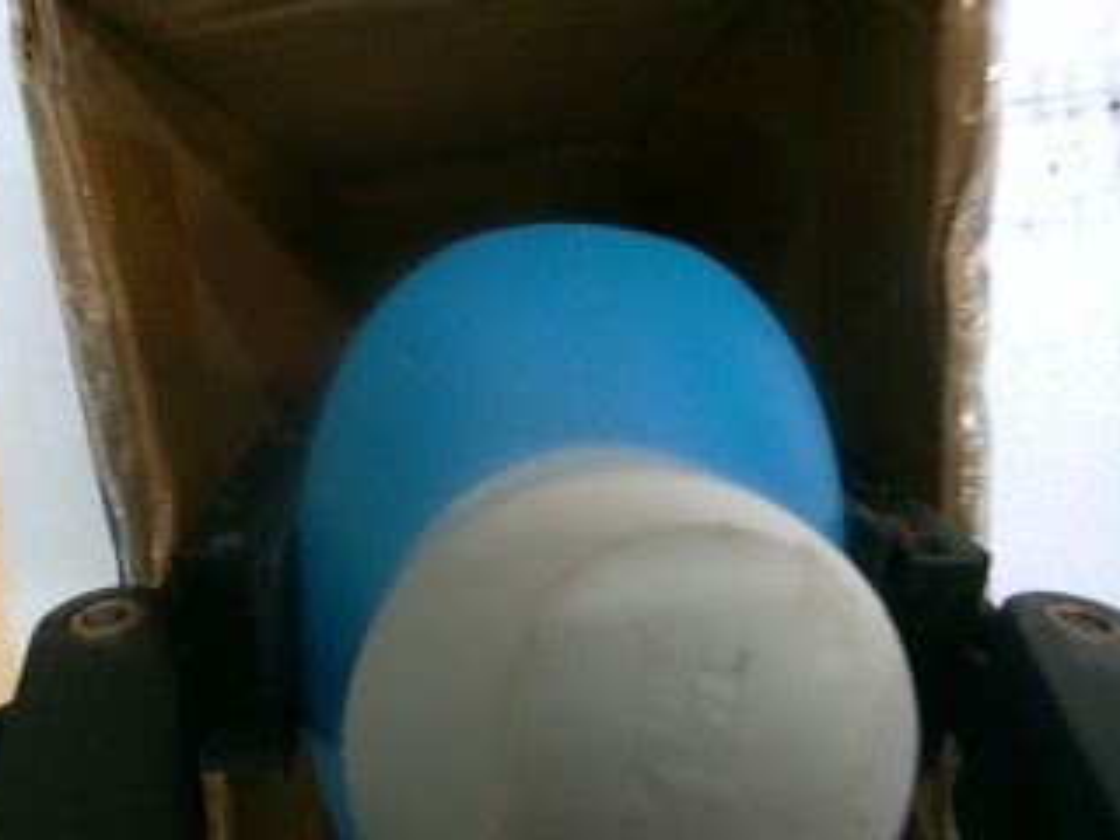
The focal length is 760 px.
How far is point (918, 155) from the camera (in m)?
0.083
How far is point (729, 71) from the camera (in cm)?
11.9
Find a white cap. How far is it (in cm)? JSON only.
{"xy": [631, 673], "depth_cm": 5.3}
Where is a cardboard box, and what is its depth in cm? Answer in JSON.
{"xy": [796, 176], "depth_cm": 11.2}
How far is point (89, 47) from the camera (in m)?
0.084
